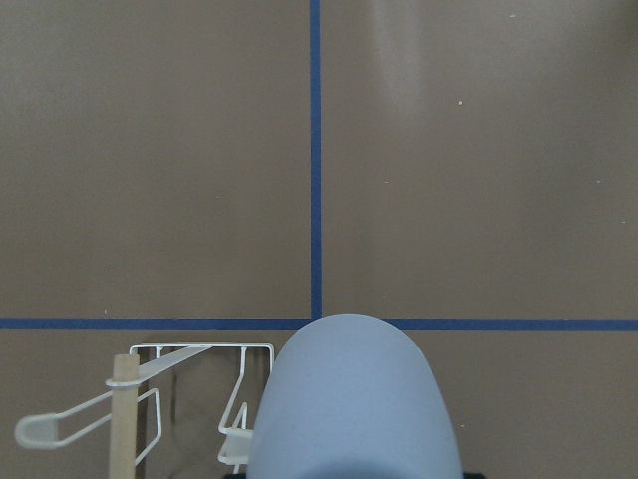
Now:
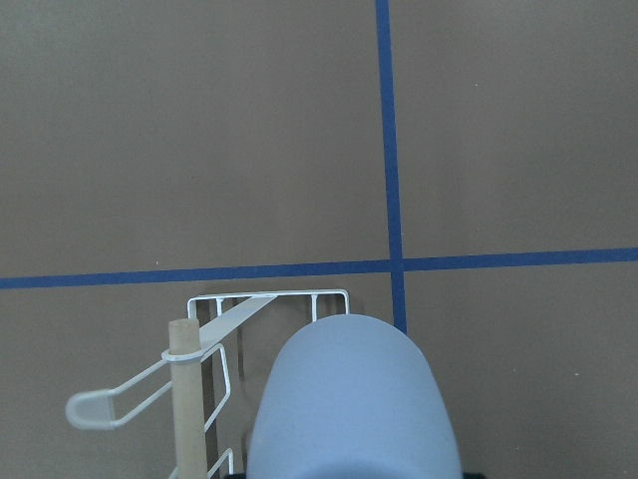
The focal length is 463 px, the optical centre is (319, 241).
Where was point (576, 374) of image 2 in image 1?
[461, 425]
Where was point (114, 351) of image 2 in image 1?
[54, 392]
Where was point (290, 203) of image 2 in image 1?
[230, 266]
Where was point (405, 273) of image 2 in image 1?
hidden
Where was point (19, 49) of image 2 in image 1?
[2, 116]
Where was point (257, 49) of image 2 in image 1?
[212, 137]
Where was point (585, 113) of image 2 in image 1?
[469, 210]
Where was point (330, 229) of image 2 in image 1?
[262, 290]
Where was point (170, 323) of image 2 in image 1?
[115, 356]
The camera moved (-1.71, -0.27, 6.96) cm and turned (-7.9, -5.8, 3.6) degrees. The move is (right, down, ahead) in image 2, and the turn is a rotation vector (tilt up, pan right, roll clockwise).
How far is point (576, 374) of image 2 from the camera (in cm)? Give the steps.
Match in image 1: (461, 425)
Lens distortion: small
Corrected for the turn = (461, 425) rotated by (7.9, 5.8, -3.6) degrees = (516, 349)
Shift in x = 516 − 576 = -60 px
Pixels from centre = 516 − 319 = 197 px
Depth = (focal length × move right − pixels from centre × move ahead) / shift = (463 × (-1.71) − 197 × 6.96) / (-60) = (-791.73 − 1371.12) / (-60) = -2162.85 / (-60) = 36.0 cm
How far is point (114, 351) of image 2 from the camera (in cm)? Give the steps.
Match in image 1: (54, 392)
Lens distortion: small
Corrected for the turn = (54, 392) rotated by (7.9, 5.8, -3.6) degrees = (128, 332)
Shift in y = 332 − 351 = -19 px
Pixels from centre = 332 − 241 = 91 px
Depth = (focal length × move down − pixels from centre × move ahead) / shift = (463 × (-0.27) − 91 × 6.96) / (-19) = (-125.01 − 633.36) / (-19) = -758.37 / (-19) = 39.9 cm
